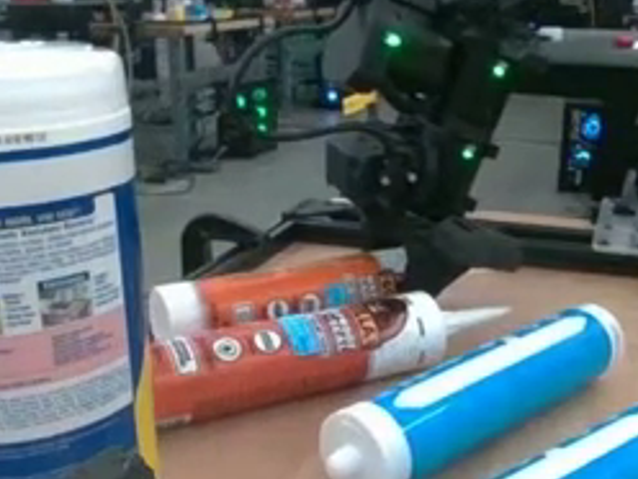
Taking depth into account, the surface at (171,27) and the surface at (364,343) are 189 inches apart.
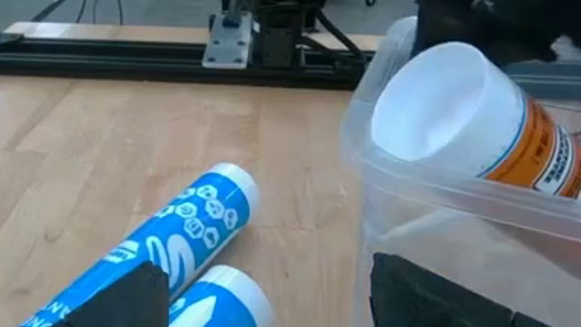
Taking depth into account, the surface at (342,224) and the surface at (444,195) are 8 inches apart.
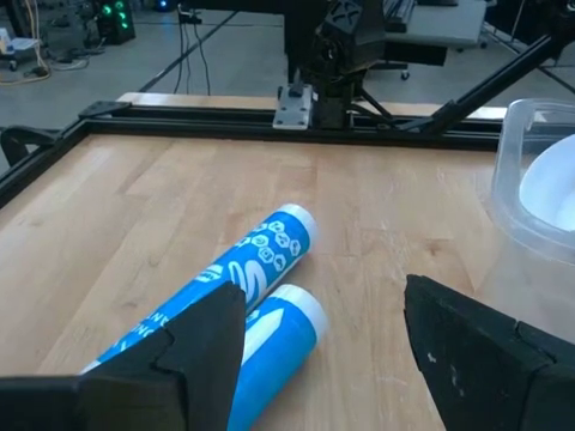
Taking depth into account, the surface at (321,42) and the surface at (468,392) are 20 inches apart.
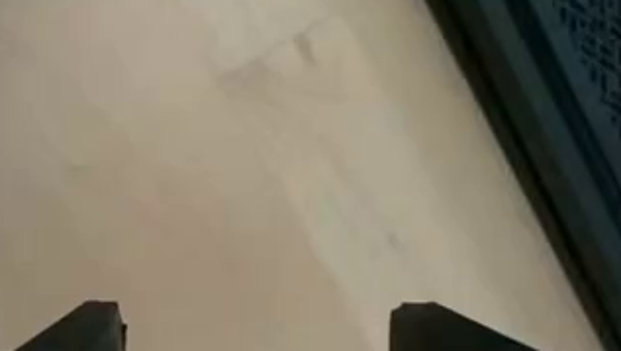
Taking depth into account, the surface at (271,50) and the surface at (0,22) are 3 inches apart.
